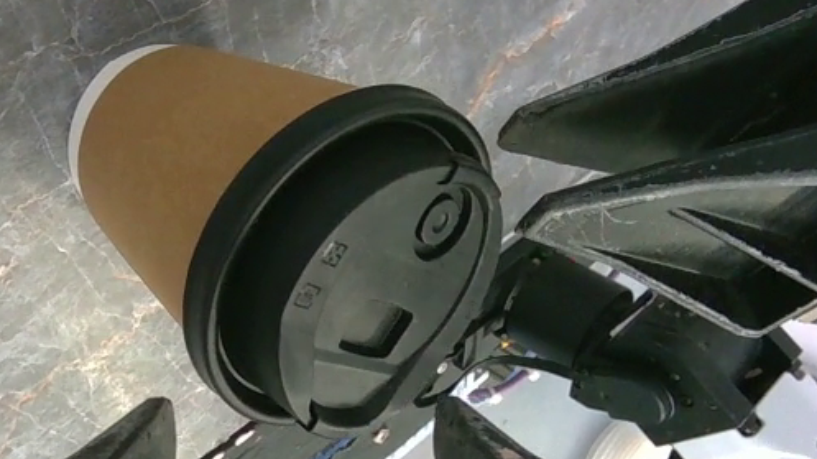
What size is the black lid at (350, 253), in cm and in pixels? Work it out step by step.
Actual size: about 8.3 cm
Edges: (243, 411), (449, 108)
Apparent size = sqrt((449 - 243)^2 + (411 - 108)^2) = 366 px
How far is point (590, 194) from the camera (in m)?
0.18
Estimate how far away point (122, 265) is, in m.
0.25
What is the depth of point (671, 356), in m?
0.36
